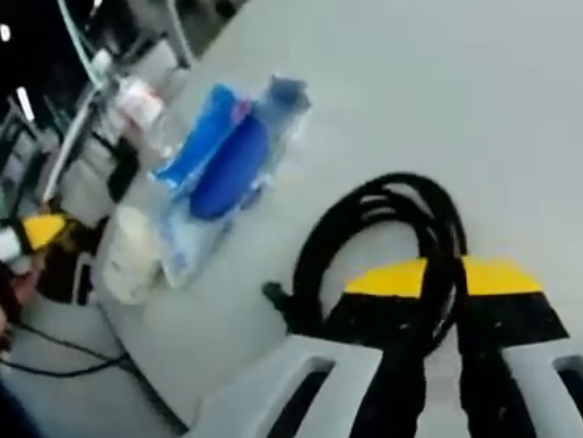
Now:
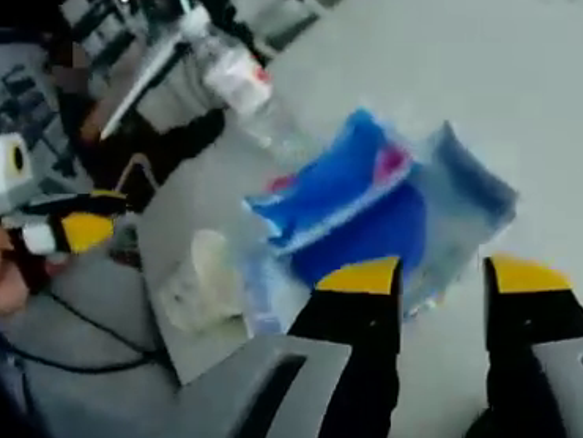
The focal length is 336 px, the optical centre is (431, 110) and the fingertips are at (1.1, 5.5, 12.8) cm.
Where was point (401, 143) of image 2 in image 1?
[246, 97]
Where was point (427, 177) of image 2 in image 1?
[262, 109]
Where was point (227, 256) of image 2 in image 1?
[147, 224]
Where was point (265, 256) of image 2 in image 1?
[171, 211]
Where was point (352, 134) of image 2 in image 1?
[213, 103]
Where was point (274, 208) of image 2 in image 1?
[171, 169]
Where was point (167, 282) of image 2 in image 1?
[106, 254]
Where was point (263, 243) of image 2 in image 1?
[167, 198]
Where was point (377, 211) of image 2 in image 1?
[233, 140]
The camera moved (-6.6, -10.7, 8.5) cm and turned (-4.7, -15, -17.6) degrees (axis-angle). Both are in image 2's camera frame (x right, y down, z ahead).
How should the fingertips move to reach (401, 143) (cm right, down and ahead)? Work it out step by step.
In image 1: (246, 97)
Lens distortion: too large to triangulate
Estimated depth ≈ 24.9 cm
Right of the camera = (x - centre x) * depth / focal length = (401 - 431) * 24.9 / 336 = -2.2 cm
Down from the camera = (y - centre y) * depth / focal length = (143 - 110) * 24.9 / 336 = 2.4 cm
From the fingertips = (right, down, depth) - fingertips = (-2.2, 2.4, 24.9) - (1.1, 5.5, 12.8) = (-3.3, -3.1, 12.1) cm
Would the fingertips close on that exact spot? no
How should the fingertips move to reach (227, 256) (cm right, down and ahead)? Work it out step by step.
In image 1: (147, 224)
Lens distortion: too large to triangulate
Estimated depth ≈ 21.5 cm
Right of the camera ≈ -16.4 cm
Down from the camera ≈ 11.7 cm
From the fingertips = (right, down, depth) - fingertips = (-16.4, 11.7, 21.5) - (1.1, 5.5, 12.8) = (-17.5, 6.2, 8.7) cm
Would the fingertips close on that exact spot? no
